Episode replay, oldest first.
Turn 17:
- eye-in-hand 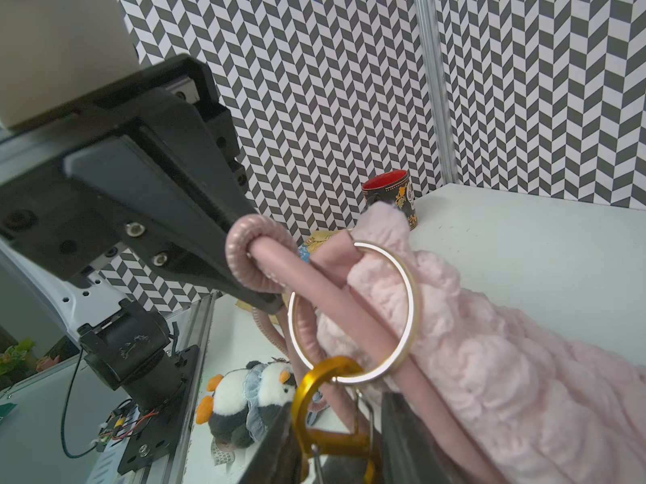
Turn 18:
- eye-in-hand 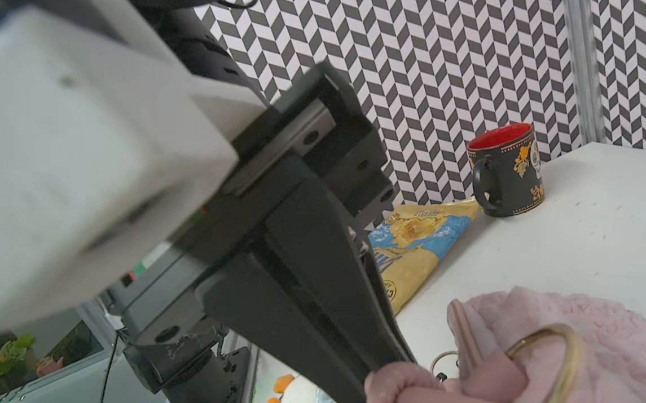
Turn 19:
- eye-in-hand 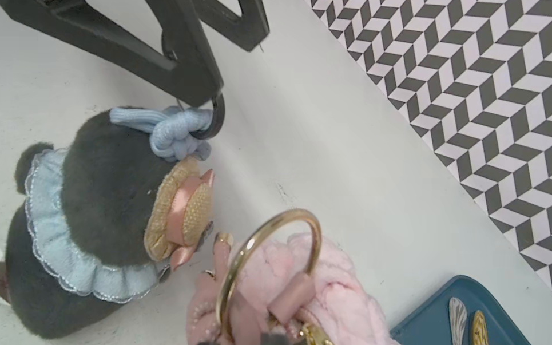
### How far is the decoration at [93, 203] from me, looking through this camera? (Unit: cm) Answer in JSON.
{"estimate_cm": 14.8}

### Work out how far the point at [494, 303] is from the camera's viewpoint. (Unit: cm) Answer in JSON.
{"estimate_cm": 42.2}

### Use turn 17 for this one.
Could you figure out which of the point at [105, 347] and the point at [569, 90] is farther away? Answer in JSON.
{"estimate": "point at [569, 90]"}

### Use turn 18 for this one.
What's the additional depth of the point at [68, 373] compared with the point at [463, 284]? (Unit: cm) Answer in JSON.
{"estimate_cm": 22.6}

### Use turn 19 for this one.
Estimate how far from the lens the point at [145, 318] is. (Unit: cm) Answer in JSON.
{"estimate_cm": 22.3}

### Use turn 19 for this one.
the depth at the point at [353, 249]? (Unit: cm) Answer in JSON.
{"estimate_cm": 36.9}

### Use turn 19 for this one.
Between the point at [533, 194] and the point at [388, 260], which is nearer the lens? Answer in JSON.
{"estimate": "point at [388, 260]"}

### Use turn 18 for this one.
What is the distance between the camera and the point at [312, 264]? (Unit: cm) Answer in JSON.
{"estimate_cm": 11.3}

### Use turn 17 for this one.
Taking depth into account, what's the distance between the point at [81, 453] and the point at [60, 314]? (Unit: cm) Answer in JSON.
{"estimate_cm": 20.4}

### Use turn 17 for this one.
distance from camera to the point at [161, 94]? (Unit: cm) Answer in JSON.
{"estimate_cm": 10.9}

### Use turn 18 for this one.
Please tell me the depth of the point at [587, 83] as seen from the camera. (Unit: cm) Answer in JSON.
{"estimate_cm": 66.9}

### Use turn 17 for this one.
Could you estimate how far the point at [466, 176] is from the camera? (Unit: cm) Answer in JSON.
{"estimate_cm": 71.2}

